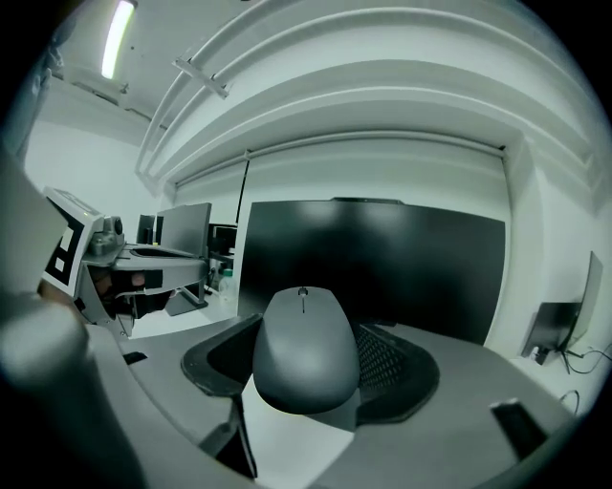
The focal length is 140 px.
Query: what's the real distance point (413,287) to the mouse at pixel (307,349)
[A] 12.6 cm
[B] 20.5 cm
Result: B
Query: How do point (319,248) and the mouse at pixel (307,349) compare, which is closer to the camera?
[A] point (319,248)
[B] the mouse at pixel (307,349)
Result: B
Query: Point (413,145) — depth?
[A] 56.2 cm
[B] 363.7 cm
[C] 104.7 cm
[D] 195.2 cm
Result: A
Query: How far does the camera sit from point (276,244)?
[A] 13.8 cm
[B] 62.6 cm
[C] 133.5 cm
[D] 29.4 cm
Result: D
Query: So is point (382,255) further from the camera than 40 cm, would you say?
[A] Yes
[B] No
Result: B
